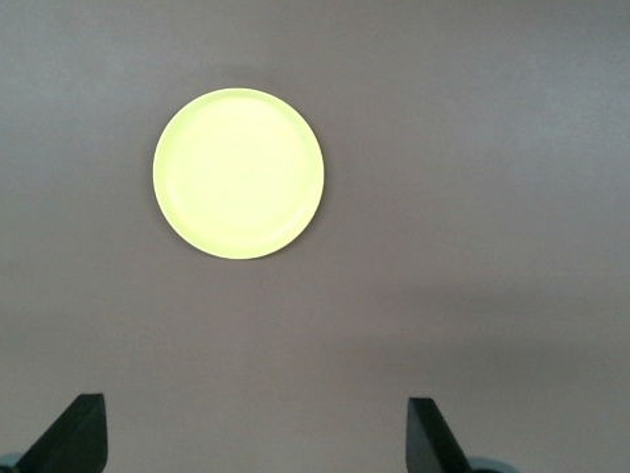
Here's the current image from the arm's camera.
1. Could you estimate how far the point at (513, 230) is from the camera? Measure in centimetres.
approx. 60.1 cm
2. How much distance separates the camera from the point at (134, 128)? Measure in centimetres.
approx. 55.3 cm
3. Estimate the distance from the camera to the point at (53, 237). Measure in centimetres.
approx. 56.5 cm
